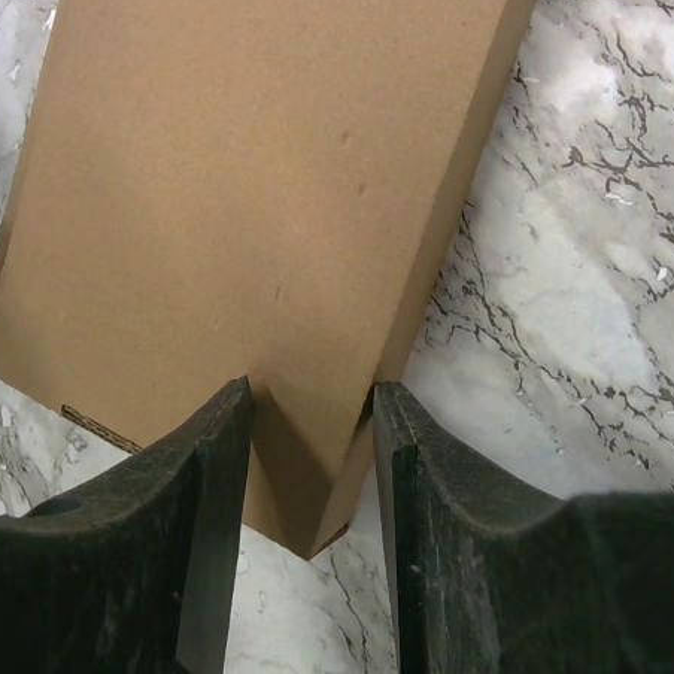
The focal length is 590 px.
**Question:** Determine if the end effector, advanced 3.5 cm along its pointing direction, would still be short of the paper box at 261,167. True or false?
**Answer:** true

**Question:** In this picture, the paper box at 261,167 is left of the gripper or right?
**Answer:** left

